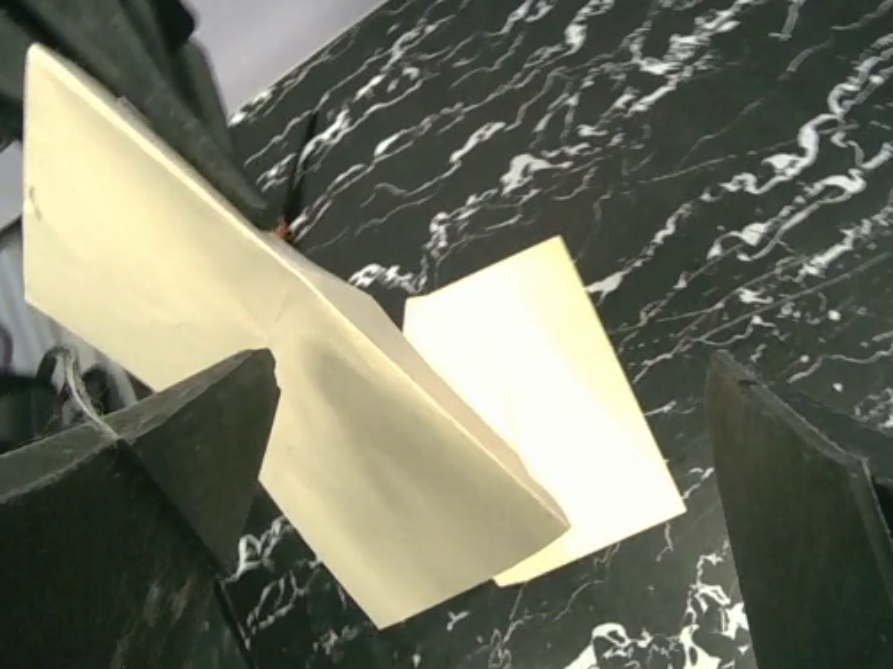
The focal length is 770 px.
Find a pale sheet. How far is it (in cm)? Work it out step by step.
Position in the image: (400, 485)
Opposite edges: (25, 139), (496, 574)
Size in the image = √((496 − 25)² + (574 − 139)²) = 641 px
Physical size ≈ 14.3 cm
Depth = focal length × physical size / size in the image = 770 × 14.3 / 641 = 17.2 cm
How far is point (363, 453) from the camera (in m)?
0.177
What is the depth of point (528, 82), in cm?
65.7
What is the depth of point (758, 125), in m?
0.580
